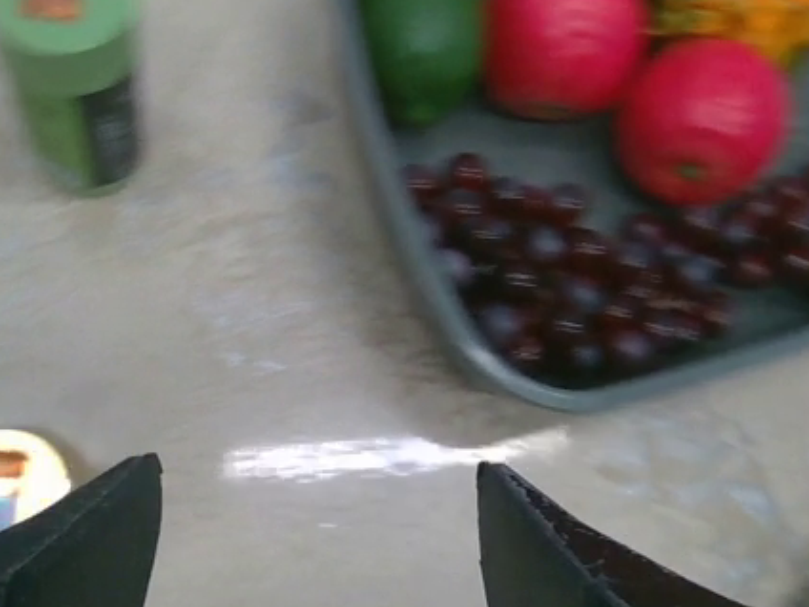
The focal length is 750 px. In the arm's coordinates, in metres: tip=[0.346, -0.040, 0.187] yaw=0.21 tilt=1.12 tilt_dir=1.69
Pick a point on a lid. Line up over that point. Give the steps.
Lid: at (71, 48)
Spot straight below the gripper: (253, 516)
Gap right in the picture ≈ -0.071 m
Gap up in the picture ≈ 0.142 m
Picture right, in the arm's axes = (cos(yaw), sin(yaw)) = (cos(0.21), sin(0.21)) = (0.978, 0.208)
Picture up, in the arm's axes = (-sin(yaw), cos(yaw)) = (-0.208, 0.978)
Move = gap right × picture right + gap up × picture up = -0.071 × (0.978, 0.208) + 0.142 × (-0.208, 0.978) = (-0.099, 0.124) m
Target = tip + move = (0.346, -0.040) + (-0.099, 0.124) = (0.247, 0.084) m
Length of the move = √((-0.099)² + 0.124²) = 0.159 m
Lined up before moving (within 0.02 m)? 0.159 ≥ 0.02, so no
